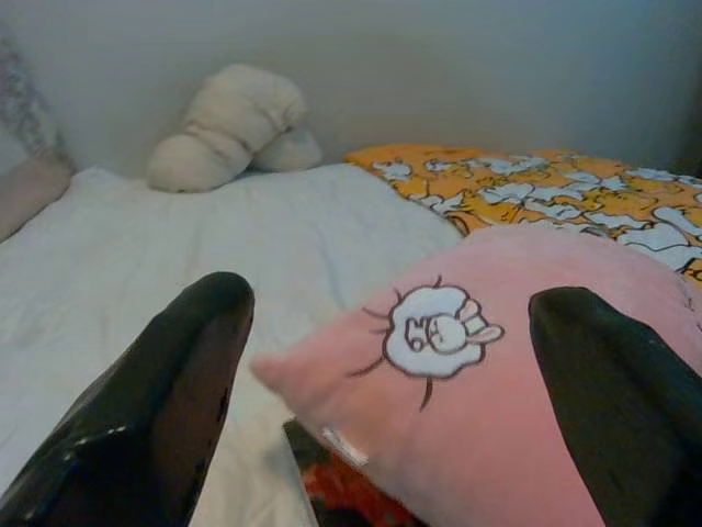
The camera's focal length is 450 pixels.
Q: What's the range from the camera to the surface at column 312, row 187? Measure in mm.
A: 1031 mm from the camera.
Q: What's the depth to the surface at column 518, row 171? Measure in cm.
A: I'd say 113.4 cm.
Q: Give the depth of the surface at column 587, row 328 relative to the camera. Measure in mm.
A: 80 mm from the camera.
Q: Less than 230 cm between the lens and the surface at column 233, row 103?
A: Yes.
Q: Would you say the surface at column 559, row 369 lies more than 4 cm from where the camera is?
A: Yes.
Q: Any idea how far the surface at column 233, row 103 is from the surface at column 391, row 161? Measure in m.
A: It's about 0.429 m.
